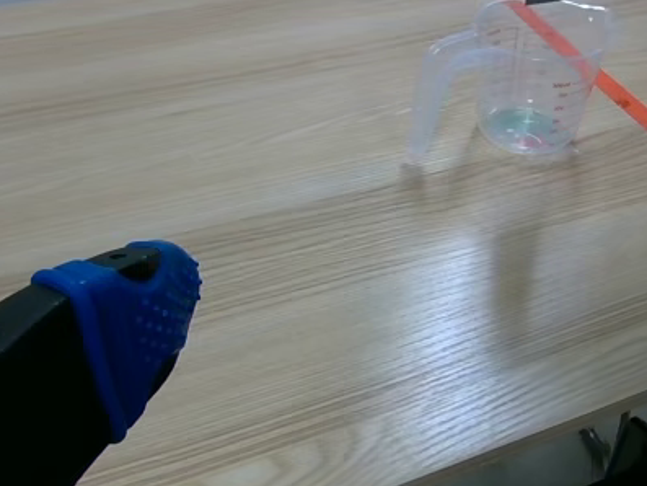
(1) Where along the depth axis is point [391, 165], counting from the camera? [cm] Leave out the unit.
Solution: 45.3
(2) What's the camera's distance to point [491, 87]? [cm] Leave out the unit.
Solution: 42.2
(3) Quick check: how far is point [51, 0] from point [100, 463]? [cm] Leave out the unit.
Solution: 52.6
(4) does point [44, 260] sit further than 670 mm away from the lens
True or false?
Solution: False
